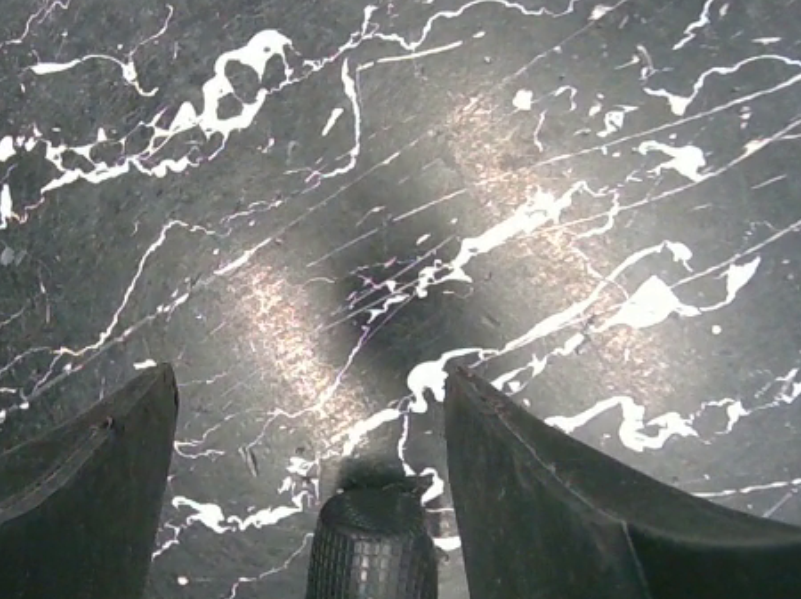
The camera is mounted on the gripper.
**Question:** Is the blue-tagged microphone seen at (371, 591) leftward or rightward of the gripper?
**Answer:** Right, as far as I can tell.

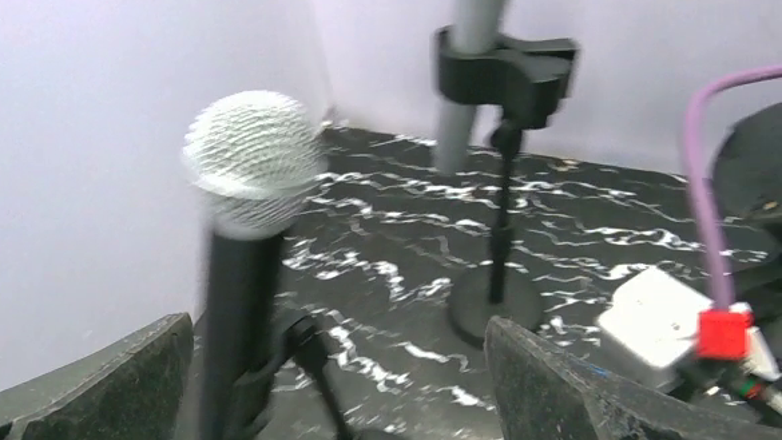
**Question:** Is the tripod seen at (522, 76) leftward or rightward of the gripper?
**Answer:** Right, as far as I can tell.

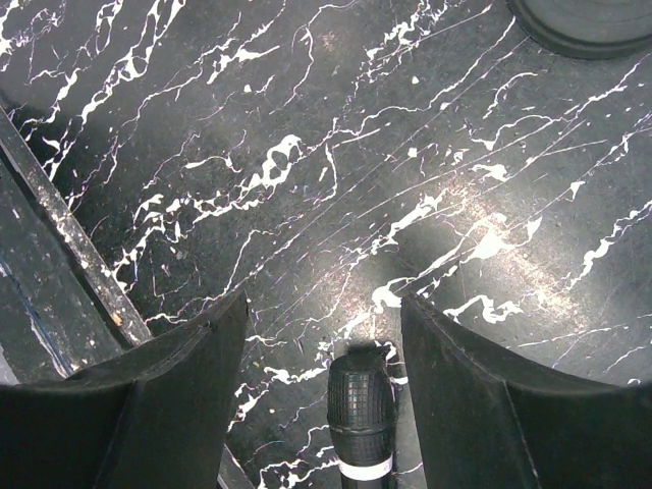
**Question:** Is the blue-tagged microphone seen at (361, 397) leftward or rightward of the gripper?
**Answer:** Right, as far as I can tell.

